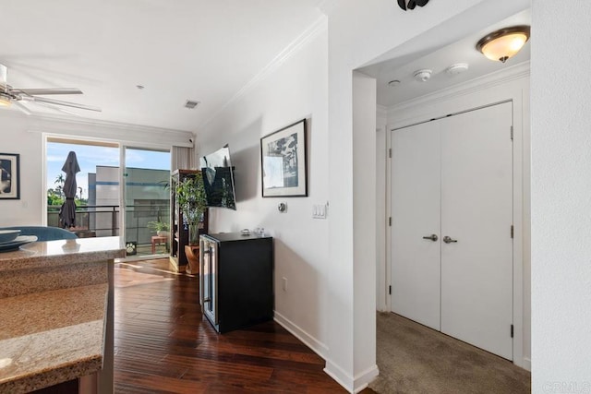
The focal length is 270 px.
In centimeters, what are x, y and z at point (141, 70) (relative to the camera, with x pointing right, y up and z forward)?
(-168, 138, 293)

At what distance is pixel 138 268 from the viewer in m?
4.70

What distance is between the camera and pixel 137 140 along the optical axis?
5293 mm

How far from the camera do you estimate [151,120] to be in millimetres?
4844

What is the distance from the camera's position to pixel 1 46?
7.99 feet

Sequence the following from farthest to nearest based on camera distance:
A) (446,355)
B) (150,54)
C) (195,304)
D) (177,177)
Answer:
(177,177), (195,304), (150,54), (446,355)

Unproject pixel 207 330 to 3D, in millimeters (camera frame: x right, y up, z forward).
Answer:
(-836, -1269, 2551)

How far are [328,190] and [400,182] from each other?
52.6 inches

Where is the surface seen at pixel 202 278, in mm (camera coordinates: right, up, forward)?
(-999, -875, 2898)

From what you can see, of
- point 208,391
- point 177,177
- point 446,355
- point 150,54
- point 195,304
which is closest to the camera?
point 208,391

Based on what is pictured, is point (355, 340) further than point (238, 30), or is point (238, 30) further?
point (238, 30)

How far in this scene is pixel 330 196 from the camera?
1.95m

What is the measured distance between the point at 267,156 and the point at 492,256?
226 cm

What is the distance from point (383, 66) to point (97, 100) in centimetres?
402

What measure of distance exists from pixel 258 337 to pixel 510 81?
3008 mm

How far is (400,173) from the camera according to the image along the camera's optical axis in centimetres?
300

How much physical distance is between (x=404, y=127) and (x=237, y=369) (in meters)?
2.77

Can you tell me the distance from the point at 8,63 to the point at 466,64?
4.31 metres

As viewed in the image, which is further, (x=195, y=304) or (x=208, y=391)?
(x=195, y=304)

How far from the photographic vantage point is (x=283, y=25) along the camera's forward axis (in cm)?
219

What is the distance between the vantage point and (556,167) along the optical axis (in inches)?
36.9

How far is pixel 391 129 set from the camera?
308cm

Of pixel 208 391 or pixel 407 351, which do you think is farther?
pixel 407 351
